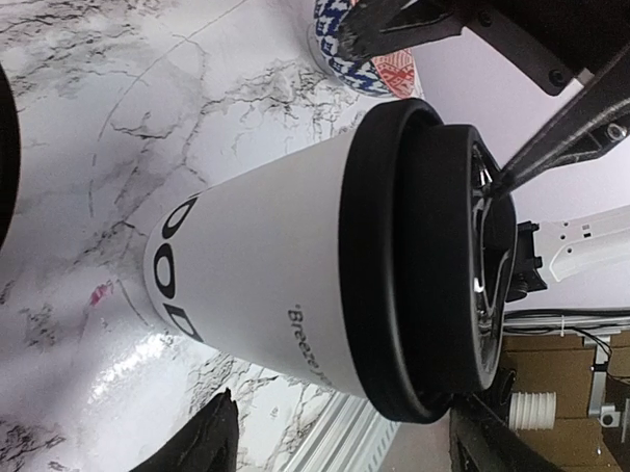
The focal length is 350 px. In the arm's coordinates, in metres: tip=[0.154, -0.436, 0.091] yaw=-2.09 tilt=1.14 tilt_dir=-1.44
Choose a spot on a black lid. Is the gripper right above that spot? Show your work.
Black lid: pixel (412, 259)
Spot straight below the gripper: (179, 368)
Error right in the image ≈ -0.026 m (as if seen from straight overhead; perspective puts the point's pixel right of the landing spot)
Error up in the image ≈ 0.043 m
Image right, in the arm's axes = (cos(yaw), sin(yaw)) = (cos(-2.09), sin(-2.09)) = (-0.496, -0.868)
Image up, in the arm's axes = (-sin(yaw), cos(yaw)) = (0.868, -0.496)
Move = error right × image right + error up × image up = -0.026 × (-0.496, -0.868) + 0.043 × (0.868, -0.496) = (0.050, 0.001) m
Target = tip + move = (0.154, -0.436) + (0.050, 0.001) = (0.204, -0.435) m
Length of the move = √(0.050² + 0.001²) = 0.050 m
Lined up (within 0.02 m)? 0.050 ≥ 0.02, so no
